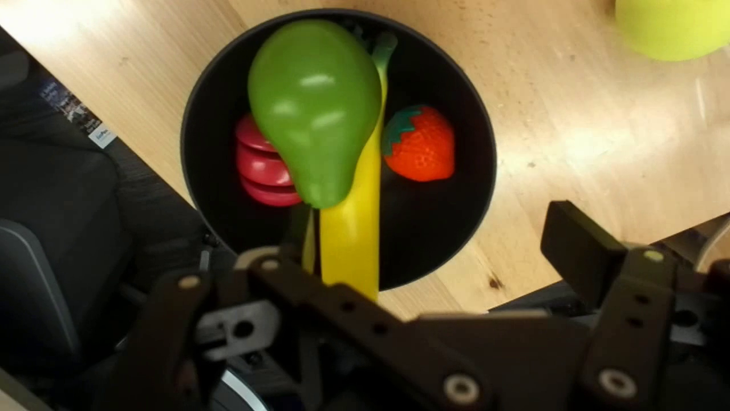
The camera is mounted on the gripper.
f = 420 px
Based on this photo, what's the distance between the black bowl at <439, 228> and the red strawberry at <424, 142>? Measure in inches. About 2.5 in.
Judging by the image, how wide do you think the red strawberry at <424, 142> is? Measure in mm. About 42 mm.
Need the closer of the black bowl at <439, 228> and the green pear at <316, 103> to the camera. The green pear.
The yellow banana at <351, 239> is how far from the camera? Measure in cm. About 25.1 cm.
